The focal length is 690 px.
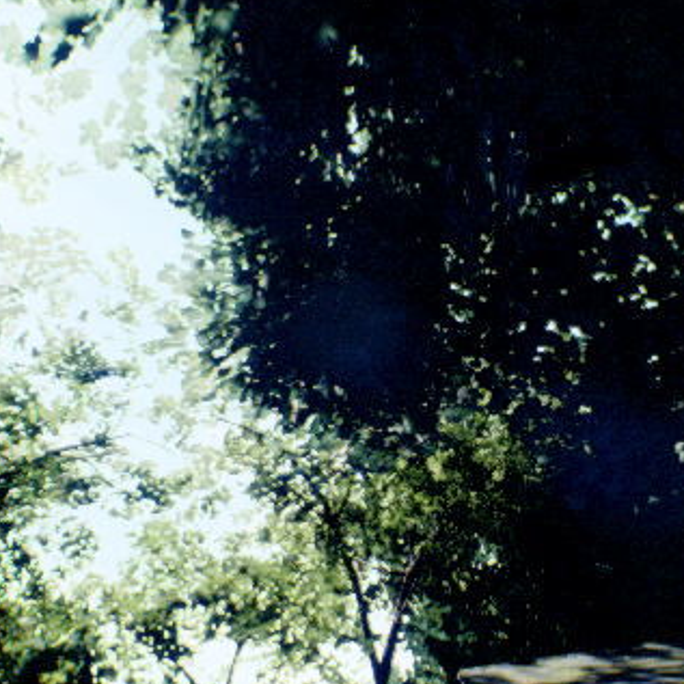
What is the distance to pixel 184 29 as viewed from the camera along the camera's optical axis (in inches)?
262

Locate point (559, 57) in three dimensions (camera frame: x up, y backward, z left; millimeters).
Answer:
(2088, -4992, -1624)

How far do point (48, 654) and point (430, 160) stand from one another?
2611 inches

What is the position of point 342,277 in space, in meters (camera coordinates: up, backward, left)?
(0.75, -8.29, -0.07)

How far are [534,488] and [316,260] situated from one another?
36.5m

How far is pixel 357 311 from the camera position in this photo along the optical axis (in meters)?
7.62

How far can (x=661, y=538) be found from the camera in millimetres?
37788

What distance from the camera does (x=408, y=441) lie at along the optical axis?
13266 mm

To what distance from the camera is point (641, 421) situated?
700 cm

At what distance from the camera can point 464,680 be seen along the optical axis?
8968mm

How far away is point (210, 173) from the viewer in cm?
1046

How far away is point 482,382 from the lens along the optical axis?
10819 millimetres

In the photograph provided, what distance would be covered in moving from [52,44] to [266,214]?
3218 millimetres

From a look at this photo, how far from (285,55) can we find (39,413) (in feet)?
53.4

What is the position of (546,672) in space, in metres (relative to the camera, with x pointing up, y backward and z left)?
(-4.47, -8.73, -2.78)

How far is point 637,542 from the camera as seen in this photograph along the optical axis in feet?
124

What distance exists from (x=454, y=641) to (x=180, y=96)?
39.8 meters
